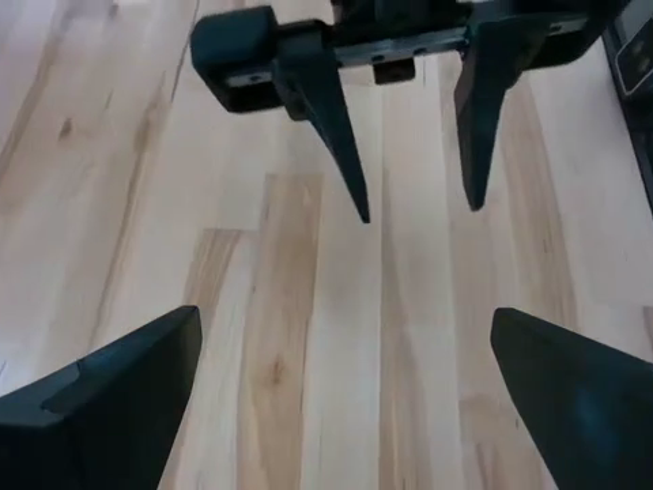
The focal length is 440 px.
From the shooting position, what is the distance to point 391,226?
12.34 inches

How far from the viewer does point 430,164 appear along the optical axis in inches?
13.24

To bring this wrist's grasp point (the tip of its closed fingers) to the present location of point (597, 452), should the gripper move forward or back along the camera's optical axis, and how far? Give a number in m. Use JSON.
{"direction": "back", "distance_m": 0.034}

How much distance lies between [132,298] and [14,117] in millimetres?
209

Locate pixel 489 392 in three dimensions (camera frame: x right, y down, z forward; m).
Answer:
(0.097, 0.088, 0.266)

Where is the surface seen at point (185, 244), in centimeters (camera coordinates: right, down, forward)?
(-10.0, 0.0, 30.9)

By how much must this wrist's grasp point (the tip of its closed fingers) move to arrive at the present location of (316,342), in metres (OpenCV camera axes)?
(-0.012, 0.041, 0.169)

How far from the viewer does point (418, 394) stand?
265 millimetres

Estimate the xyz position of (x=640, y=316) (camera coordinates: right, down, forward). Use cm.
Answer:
(19.8, 4.5, 28.5)

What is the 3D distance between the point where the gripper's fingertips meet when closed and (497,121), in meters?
0.13

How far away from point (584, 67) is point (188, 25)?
35.0 cm

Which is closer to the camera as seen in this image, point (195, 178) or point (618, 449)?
point (618, 449)

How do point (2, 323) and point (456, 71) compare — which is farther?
point (456, 71)

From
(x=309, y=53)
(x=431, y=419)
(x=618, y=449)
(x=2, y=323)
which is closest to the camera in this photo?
(x=618, y=449)

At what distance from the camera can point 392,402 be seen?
10.37 inches

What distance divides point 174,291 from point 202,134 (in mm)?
134

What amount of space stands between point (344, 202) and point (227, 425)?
168 mm

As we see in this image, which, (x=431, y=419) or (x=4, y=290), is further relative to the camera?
(x=4, y=290)

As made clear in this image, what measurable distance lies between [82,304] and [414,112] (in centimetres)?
28.5

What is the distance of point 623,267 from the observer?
29.9 centimetres

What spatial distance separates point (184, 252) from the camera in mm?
306

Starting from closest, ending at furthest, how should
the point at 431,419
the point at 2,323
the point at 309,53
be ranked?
1. the point at 309,53
2. the point at 431,419
3. the point at 2,323

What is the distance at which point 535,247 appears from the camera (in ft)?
1.00

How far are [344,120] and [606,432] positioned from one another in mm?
158

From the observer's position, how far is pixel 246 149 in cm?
34.4

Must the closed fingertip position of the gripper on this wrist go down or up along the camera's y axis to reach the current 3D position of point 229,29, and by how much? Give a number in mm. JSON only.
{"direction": "up", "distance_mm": 116}

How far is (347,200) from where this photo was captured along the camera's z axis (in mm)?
322
